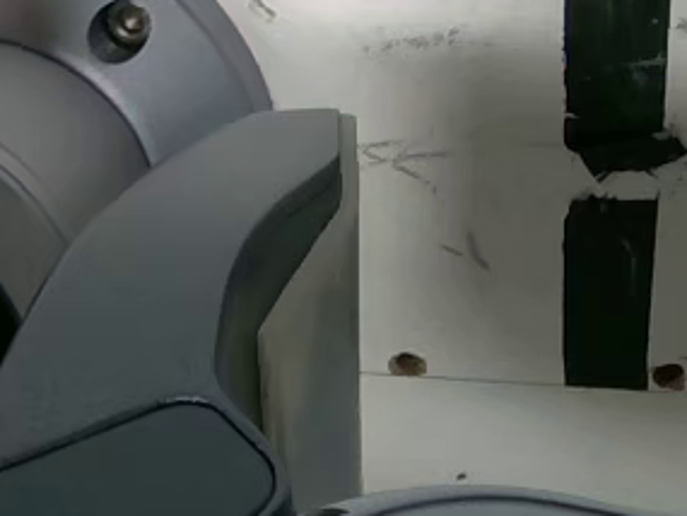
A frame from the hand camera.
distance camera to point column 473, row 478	27 cm
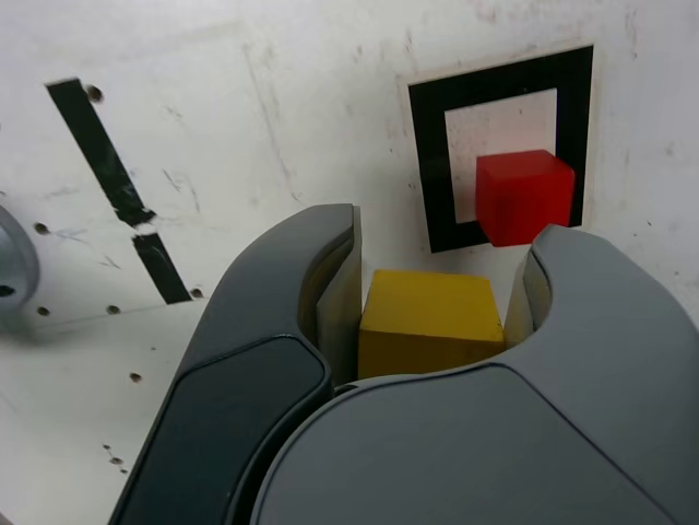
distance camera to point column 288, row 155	25 cm
